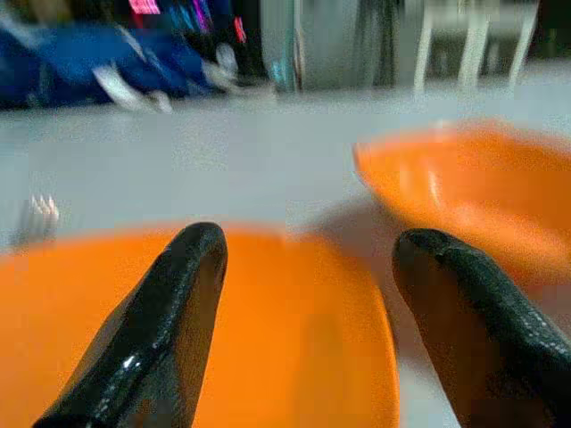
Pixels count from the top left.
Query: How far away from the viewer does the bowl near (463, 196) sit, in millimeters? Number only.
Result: 281
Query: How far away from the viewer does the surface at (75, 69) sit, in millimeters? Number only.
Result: 647
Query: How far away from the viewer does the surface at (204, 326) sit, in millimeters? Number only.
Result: 80
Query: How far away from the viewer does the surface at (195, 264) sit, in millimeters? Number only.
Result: 75
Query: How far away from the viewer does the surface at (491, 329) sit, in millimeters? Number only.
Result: 62
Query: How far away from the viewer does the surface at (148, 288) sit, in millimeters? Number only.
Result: 67
